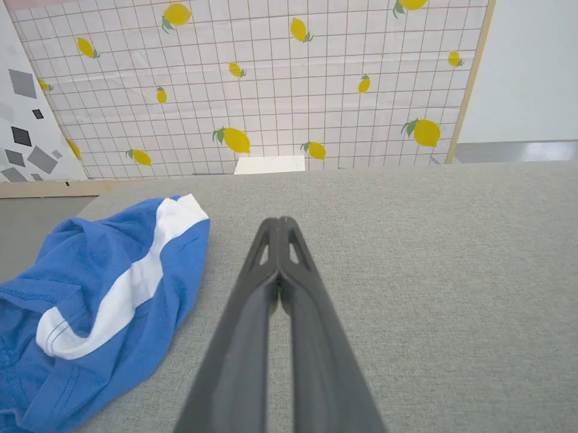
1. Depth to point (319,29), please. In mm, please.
732 mm
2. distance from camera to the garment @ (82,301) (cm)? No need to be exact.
21 cm
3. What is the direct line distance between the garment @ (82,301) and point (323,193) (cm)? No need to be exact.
29 cm
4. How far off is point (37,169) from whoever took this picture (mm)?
975 mm
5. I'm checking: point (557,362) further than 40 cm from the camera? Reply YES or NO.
NO
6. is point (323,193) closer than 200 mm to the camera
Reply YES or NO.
NO
